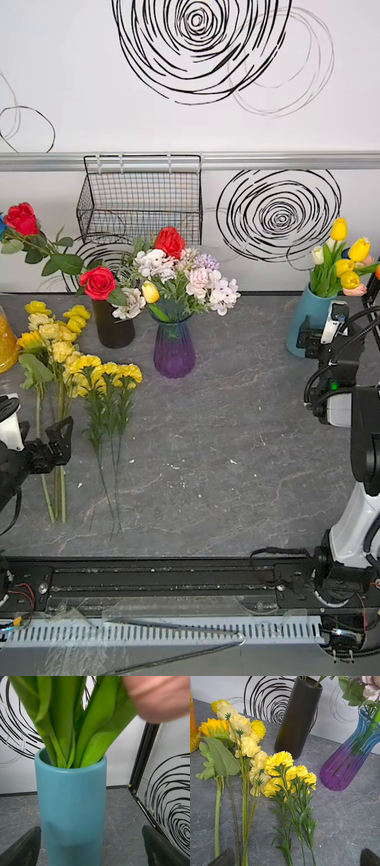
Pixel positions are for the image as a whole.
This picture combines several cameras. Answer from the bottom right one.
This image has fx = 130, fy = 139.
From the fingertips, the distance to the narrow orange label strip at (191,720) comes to 35 cm.
